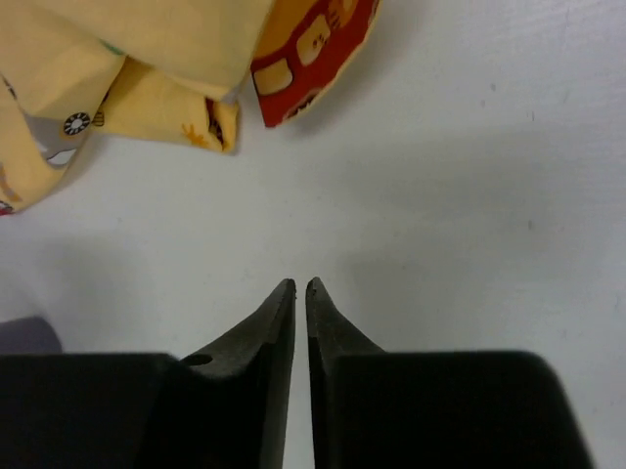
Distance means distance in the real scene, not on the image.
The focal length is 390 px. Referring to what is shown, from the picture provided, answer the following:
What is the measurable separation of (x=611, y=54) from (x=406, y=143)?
76 millimetres

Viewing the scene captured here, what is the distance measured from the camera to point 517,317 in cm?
17.5

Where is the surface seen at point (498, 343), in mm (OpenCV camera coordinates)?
(88, 51, 183)

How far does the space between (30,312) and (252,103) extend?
1.223ft

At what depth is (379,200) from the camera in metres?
0.19

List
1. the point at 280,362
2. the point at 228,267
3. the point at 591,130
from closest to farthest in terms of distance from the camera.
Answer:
1. the point at 280,362
2. the point at 591,130
3. the point at 228,267

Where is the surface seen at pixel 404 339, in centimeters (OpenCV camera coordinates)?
(4.8, 5.5, 20.7)

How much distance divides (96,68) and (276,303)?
157mm

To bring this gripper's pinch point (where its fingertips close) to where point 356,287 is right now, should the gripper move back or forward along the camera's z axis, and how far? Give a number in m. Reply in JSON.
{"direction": "forward", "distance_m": 0.060}

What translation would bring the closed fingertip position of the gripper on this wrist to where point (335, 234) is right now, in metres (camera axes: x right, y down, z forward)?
(0.016, -0.021, 0.055)

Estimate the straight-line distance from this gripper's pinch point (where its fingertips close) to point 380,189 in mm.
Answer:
66

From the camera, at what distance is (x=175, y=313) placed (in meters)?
0.29

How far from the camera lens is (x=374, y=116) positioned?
0.17m

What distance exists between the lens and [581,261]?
156mm

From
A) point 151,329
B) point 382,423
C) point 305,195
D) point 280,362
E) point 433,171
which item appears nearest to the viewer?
point 382,423

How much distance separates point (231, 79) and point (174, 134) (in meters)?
0.09

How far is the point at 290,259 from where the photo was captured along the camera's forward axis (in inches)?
8.80

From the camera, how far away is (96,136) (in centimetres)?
26.5

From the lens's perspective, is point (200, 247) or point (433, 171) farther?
point (200, 247)

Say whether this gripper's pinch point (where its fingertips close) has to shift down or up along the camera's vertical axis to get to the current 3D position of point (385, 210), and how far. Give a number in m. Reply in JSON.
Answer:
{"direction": "up", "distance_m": 0.032}

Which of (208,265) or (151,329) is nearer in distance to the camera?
(208,265)

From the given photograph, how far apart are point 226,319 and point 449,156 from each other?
180mm

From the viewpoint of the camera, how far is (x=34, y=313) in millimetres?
405

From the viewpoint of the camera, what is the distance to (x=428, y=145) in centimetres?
16.8

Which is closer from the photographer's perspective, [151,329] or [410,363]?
[410,363]

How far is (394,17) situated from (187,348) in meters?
0.26

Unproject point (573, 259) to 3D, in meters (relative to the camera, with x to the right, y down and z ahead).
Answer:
(0.106, 0.009, 0.157)
